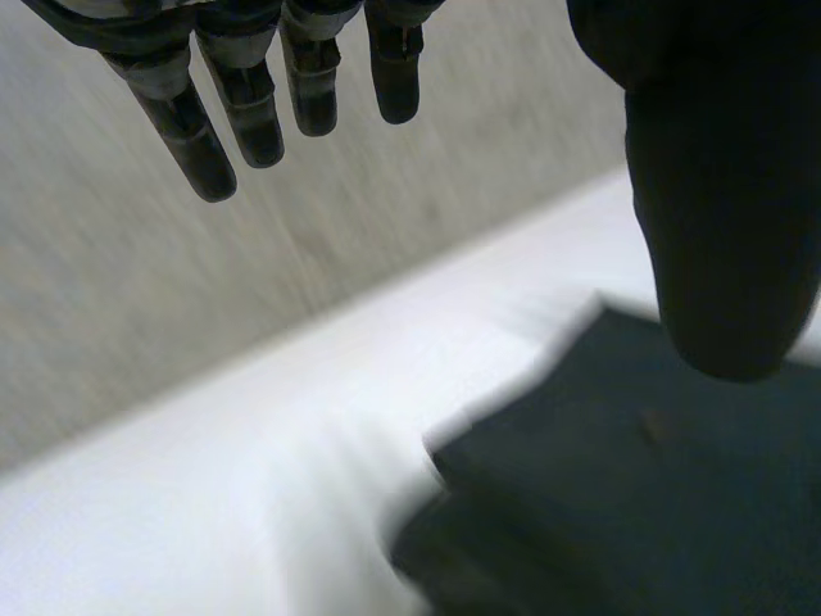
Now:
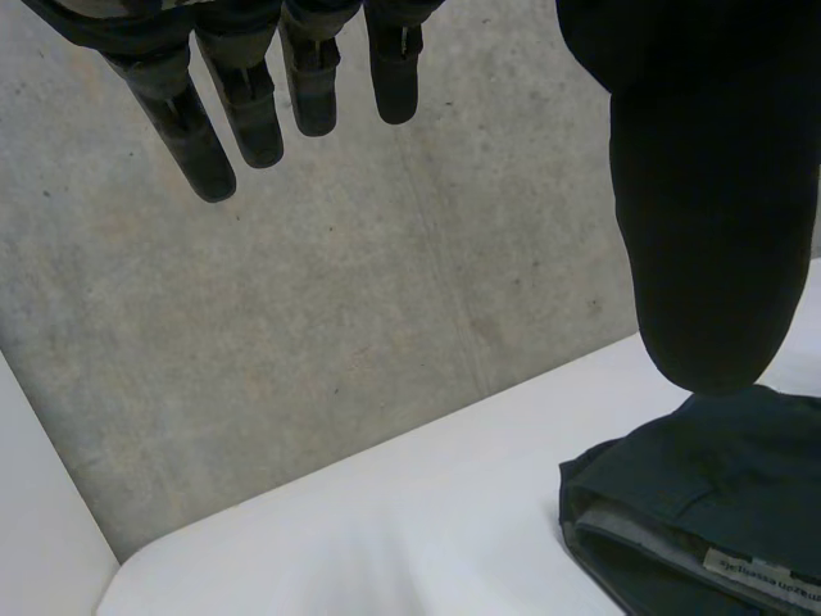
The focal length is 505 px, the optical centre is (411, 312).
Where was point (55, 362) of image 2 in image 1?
out of view
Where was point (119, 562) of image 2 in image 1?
out of view
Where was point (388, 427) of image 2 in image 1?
[206, 360]
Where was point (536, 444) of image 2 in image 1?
[360, 360]
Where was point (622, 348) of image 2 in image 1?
[462, 256]
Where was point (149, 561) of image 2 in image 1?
out of view
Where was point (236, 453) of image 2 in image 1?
[9, 407]
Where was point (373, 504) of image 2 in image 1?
[176, 445]
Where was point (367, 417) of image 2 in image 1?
[179, 350]
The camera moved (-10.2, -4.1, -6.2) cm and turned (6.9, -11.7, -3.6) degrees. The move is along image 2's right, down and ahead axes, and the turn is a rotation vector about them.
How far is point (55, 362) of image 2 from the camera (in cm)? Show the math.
In image 1: out of view, so can't triangulate
Depth ≈ 63.7 cm
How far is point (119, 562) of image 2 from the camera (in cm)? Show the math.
In image 1: out of view, so can't triangulate
Depth ≈ 67.9 cm
